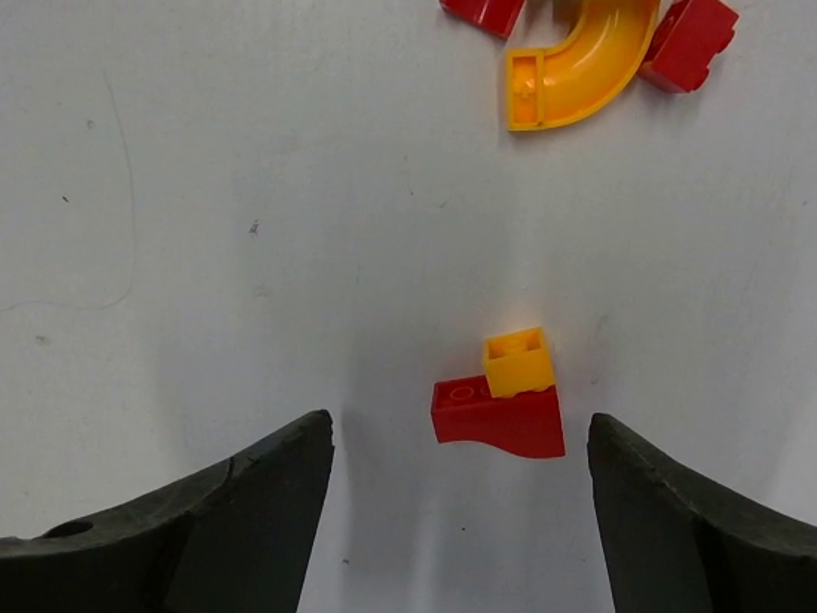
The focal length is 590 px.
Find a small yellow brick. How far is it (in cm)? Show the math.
Pixel: (517, 361)
Endpoints: (485, 370), (550, 356)
Apparent size = sqrt((550 - 485)^2 + (370 - 356)^2) = 66 px
Real size: about 1.6 cm
Distance from the camera = focal length * real size / apparent size = 590 * 1.6 / 66 = 14.3 cm
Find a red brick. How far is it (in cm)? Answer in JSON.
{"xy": [499, 417], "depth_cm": 14.5}
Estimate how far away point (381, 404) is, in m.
0.162
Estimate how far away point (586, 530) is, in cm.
17.9
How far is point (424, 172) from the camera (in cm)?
13.7
